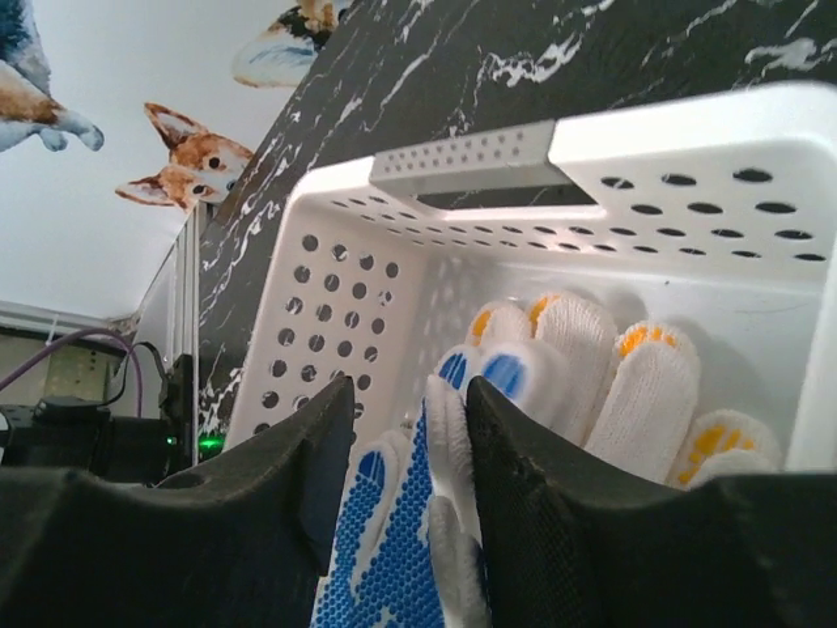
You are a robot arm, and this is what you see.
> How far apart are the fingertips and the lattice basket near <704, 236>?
9.1 centimetres
